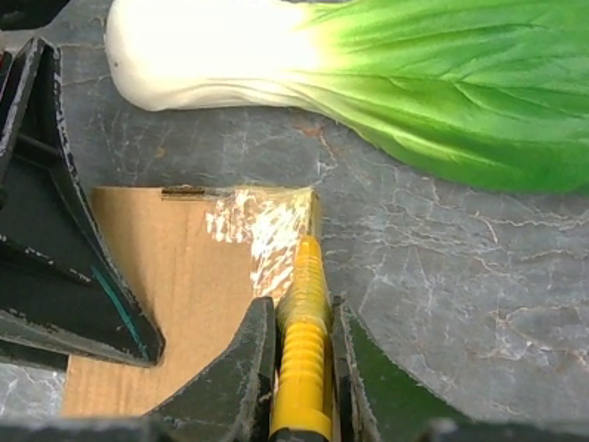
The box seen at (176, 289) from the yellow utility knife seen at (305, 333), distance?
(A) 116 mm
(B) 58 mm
(A) 116 mm
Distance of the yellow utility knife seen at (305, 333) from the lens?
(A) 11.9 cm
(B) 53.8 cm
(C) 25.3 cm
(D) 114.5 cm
(A) 11.9 cm
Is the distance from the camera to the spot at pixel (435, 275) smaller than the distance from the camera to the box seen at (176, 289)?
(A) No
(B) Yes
(A) No
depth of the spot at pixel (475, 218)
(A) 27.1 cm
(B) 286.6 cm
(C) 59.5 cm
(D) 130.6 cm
(A) 27.1 cm
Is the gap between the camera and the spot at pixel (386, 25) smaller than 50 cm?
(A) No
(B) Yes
(B) Yes
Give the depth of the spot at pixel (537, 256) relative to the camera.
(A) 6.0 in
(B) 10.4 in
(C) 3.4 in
(B) 10.4 in
